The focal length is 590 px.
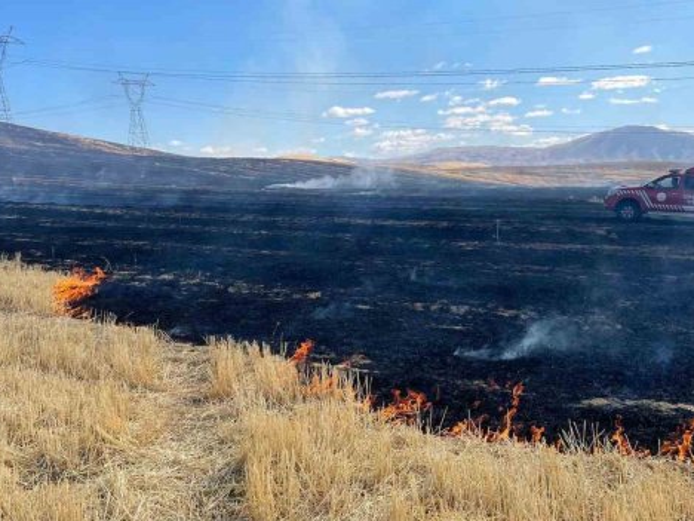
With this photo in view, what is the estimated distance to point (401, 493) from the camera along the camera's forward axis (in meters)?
4.38

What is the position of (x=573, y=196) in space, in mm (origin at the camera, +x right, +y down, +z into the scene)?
(15098, -4273, 40632)

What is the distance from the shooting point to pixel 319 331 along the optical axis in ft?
33.0

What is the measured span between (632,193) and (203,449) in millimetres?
23112

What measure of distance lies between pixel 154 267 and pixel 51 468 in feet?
36.1

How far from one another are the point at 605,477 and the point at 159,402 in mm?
4461

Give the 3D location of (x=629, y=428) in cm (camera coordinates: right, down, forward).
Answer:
(295, 175, 638)

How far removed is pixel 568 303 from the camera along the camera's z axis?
11860mm

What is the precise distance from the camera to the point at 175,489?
4602 millimetres

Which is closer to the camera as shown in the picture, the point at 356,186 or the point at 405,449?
the point at 405,449

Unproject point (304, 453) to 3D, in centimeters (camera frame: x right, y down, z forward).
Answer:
(-35, 156, 481)

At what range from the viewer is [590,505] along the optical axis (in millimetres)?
4392

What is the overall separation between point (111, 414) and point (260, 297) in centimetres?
698

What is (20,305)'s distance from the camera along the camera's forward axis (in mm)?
10478

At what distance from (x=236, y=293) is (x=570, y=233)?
13337 millimetres

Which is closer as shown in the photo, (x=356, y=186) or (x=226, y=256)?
(x=226, y=256)

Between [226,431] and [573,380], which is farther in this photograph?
[573,380]

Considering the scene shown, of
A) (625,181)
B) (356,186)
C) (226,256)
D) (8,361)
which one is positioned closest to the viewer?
(8,361)

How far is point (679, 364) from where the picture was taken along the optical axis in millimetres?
8407

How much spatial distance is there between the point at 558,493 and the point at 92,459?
3.70 m

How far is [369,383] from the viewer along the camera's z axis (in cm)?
770

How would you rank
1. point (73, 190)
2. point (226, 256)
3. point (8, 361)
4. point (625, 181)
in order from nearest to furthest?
1. point (8, 361)
2. point (226, 256)
3. point (73, 190)
4. point (625, 181)

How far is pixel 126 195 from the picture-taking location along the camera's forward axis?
39.6 meters
